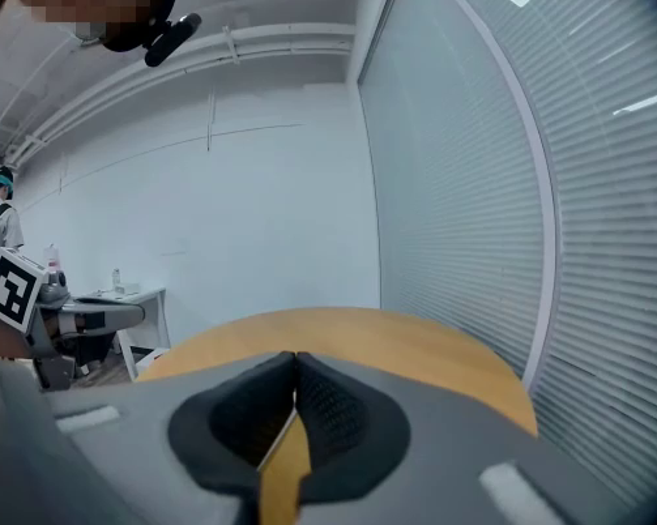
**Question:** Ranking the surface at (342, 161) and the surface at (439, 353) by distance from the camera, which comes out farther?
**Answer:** surface at (342, 161)

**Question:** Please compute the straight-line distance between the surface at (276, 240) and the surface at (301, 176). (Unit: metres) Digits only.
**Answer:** 0.60

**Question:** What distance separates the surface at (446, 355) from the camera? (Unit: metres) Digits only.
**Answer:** 0.50

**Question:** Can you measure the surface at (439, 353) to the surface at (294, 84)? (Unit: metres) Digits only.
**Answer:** 2.36

